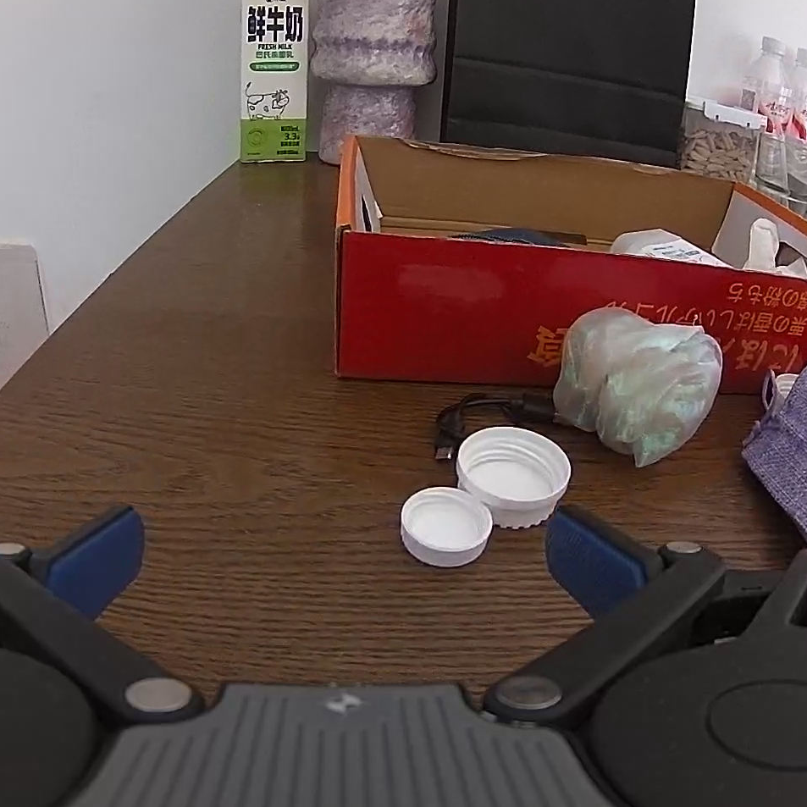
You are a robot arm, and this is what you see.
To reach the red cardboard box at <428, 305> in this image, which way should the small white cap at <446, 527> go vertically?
Up.
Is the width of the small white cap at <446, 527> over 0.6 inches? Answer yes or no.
Yes.
